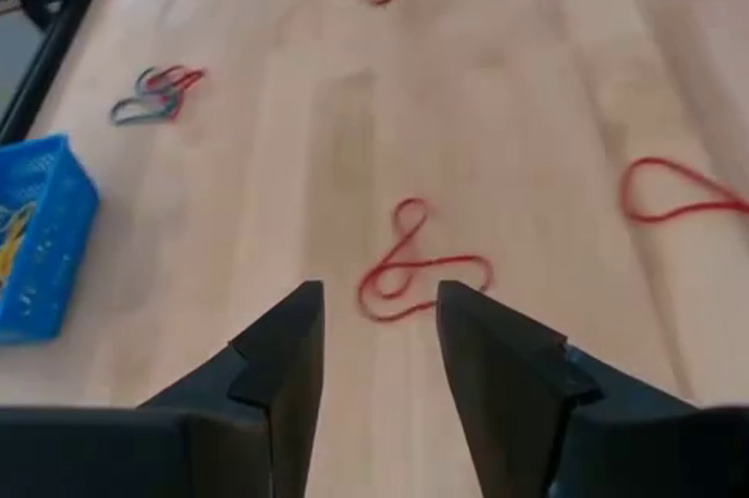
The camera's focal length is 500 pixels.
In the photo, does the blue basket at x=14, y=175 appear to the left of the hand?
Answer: Yes
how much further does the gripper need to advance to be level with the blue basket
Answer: The approach-axis offset between the TCP and the blue basket is 11.3 inches.
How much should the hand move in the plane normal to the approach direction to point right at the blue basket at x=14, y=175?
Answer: The alignment correction needed for the blue basket at x=14, y=175 in the gripper's own frame is 10.5 inches to the left and 1.7 inches down.
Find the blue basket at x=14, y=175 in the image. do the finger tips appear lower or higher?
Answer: The finger tips are lower in the image.
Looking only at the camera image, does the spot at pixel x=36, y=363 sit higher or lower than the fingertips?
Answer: In the camera image, the spot at pixel x=36, y=363 appears lower than the fingertips.
